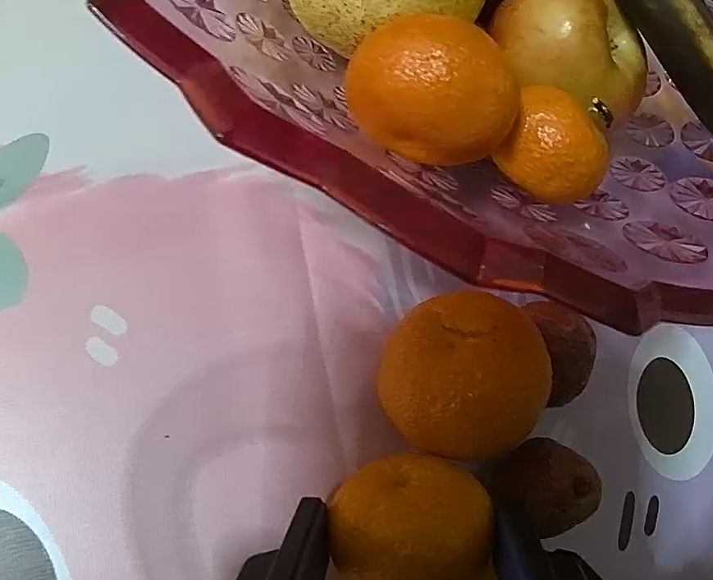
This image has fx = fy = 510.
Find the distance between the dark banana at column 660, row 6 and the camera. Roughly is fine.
13 cm
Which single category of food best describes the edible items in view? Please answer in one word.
Fruit
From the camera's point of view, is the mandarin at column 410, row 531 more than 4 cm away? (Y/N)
Y
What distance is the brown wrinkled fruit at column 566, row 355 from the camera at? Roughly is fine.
14 cm
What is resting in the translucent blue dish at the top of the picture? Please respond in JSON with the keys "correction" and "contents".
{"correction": "The dish is reddish-pink, not blue.", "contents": "Assorted fruit, including orange citrus fruits"}
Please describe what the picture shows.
A gripper is positioned around an orange citrus fruit on a patterned pastel surface, beside another orange fruit and two brown fruits, with a translucent reddish-pink dish of assorted fruit above them.
